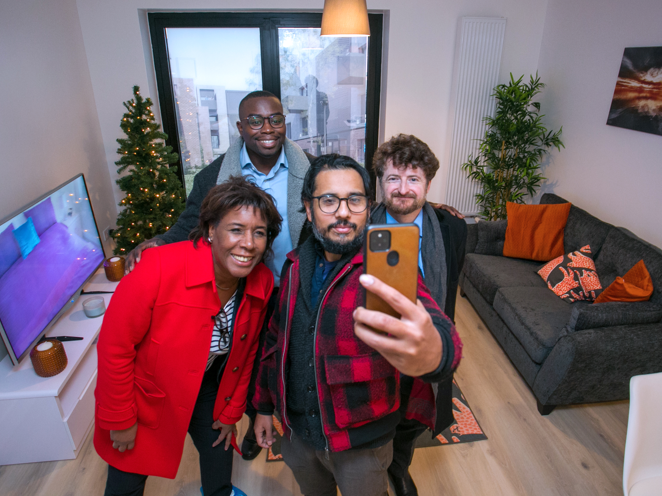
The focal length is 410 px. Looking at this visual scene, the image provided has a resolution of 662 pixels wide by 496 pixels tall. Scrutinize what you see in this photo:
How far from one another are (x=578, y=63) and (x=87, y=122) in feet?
13.5

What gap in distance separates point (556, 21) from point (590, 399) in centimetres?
326

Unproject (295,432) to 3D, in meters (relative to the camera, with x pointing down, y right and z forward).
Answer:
(0.59, -0.11, 1.30)

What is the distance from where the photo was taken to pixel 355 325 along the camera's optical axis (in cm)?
72

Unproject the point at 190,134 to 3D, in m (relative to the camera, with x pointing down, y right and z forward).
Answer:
(-1.13, -1.39, 3.98)

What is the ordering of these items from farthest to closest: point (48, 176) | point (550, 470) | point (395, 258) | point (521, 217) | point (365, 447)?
1. point (521, 217)
2. point (48, 176)
3. point (550, 470)
4. point (365, 447)
5. point (395, 258)

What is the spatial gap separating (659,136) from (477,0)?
196 cm

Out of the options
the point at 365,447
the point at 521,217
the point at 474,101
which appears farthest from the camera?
the point at 474,101

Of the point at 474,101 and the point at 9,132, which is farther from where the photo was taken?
the point at 474,101

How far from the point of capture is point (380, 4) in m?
3.63

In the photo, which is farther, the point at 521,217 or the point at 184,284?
the point at 521,217

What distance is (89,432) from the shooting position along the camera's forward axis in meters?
2.17

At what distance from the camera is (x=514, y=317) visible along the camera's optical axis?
2.66 m

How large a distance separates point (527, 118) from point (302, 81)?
2.24 m

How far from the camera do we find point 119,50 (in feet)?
11.2

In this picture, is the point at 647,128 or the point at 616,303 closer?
the point at 616,303

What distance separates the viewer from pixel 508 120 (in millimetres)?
3651

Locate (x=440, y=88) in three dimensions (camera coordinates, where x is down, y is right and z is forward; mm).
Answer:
(-1537, 1049, 3977)

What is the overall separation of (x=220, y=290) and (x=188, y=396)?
371 millimetres

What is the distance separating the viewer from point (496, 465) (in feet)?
6.71

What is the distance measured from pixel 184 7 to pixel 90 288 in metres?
2.46

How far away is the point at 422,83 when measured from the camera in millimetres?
3937

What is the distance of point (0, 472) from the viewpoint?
1.92 m
